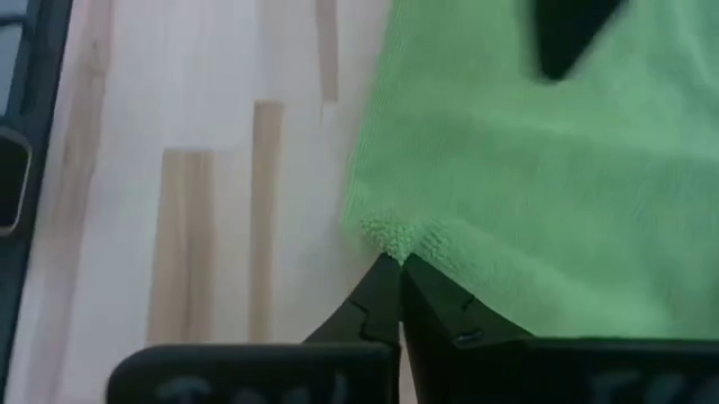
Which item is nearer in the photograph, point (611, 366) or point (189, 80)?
point (611, 366)

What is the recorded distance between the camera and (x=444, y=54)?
188 millimetres

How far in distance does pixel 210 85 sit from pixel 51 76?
0.260ft

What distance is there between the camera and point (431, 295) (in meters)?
0.08

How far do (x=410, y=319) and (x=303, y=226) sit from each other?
9.8cm

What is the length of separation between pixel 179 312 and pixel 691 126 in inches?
10.79

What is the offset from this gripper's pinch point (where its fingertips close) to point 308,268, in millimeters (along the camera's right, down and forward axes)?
(-35, 12, 61)

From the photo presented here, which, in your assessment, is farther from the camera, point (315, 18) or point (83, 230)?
point (315, 18)

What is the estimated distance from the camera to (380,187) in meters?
0.18

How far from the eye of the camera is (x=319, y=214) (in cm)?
17.7

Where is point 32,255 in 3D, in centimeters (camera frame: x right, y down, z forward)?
(-14.8, 2.3, 16.3)

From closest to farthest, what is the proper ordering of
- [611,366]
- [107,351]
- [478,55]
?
[611,366] → [107,351] → [478,55]

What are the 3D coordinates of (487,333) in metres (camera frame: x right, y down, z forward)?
(0.021, 0.022, 0.061)

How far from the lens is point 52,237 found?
166mm

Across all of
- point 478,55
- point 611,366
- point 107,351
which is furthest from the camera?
point 478,55

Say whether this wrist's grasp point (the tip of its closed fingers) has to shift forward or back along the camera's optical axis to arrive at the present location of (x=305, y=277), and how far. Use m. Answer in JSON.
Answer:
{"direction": "forward", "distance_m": 0.060}

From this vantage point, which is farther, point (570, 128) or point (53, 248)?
point (570, 128)

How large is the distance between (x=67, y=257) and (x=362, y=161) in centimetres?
14.2

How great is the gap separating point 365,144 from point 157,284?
4.58 inches

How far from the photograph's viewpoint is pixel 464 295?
0.08 meters

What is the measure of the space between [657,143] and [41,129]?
0.31 metres

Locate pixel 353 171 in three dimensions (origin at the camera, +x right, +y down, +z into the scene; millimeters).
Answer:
(-4, -16, 181)

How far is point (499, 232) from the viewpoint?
176 mm

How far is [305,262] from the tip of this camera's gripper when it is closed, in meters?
0.07

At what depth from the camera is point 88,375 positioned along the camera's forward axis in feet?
0.50

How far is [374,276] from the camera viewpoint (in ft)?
0.28

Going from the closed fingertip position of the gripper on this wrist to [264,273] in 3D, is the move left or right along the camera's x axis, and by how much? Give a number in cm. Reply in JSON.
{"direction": "left", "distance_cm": 5.5}
